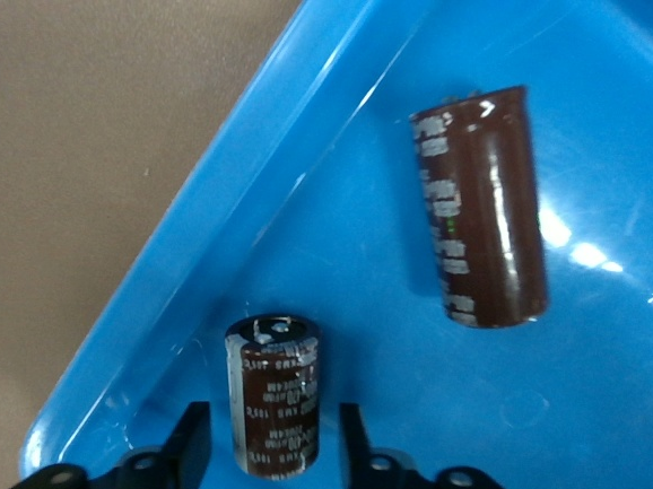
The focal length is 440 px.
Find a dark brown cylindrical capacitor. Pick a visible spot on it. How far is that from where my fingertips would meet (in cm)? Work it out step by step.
Where the fingertips would meet: pixel (273, 441), depth ≈ 16.4 cm
Dark brown cylindrical capacitor: pixel (473, 149), depth ≈ 10.9 cm
Ahead = object depth − fingertip depth = 10.9 − 16.4 = -5.5 cm
Right of the fingertips ≈ 5.4 cm
Down from the fingertips ≈ -9.4 cm
Distance = √(ahead² + right² + down²) = √((-5.5)² + 5.4² + (-9.4)²) = 12.2 cm
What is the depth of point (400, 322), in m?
0.152
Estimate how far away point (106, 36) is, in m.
0.134
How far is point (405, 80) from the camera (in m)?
0.129
